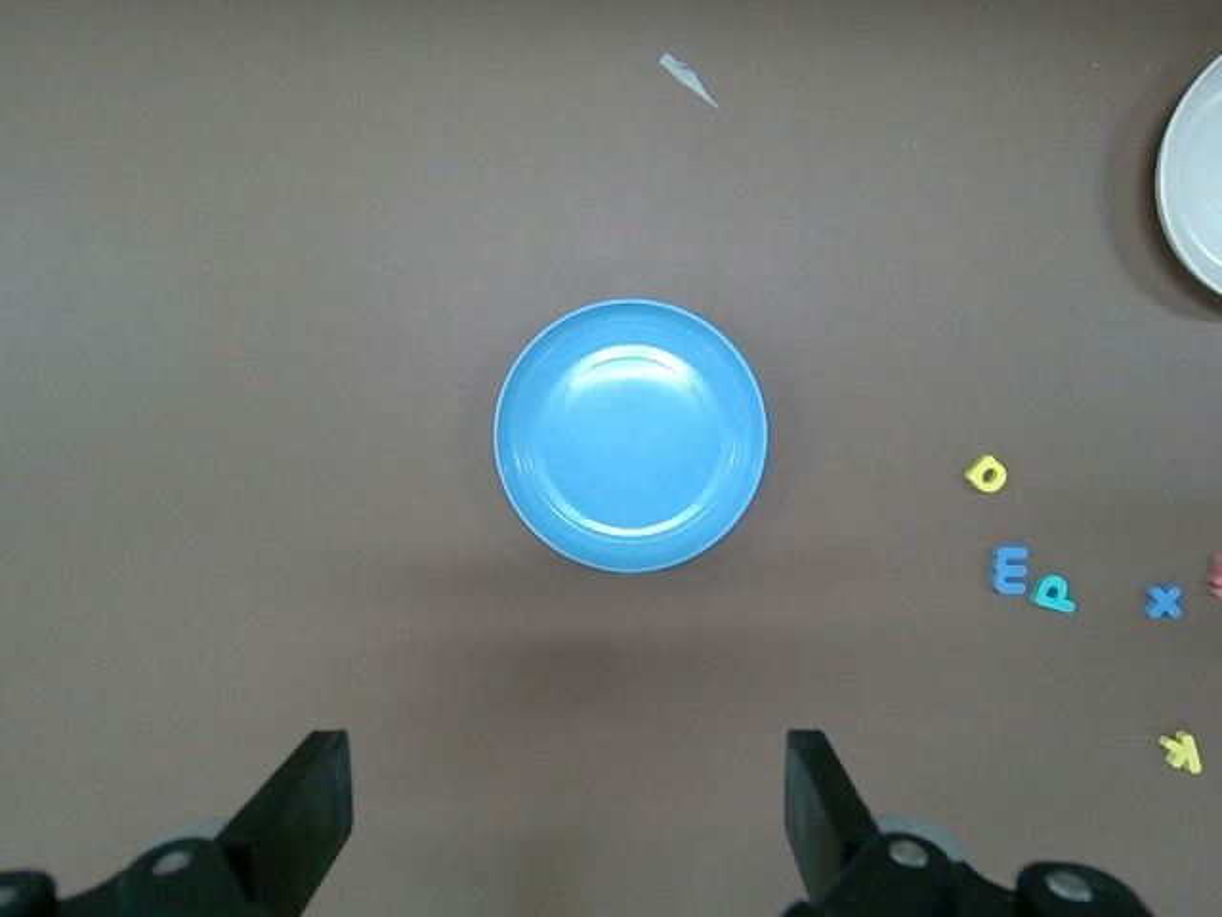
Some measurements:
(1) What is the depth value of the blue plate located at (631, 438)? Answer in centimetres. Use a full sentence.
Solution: The camera sees the blue plate located at (631, 438) at a depth of 55.6 centimetres.
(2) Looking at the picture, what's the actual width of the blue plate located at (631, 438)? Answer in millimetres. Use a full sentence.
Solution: The blue plate located at (631, 438) measures 197 millimetres across.
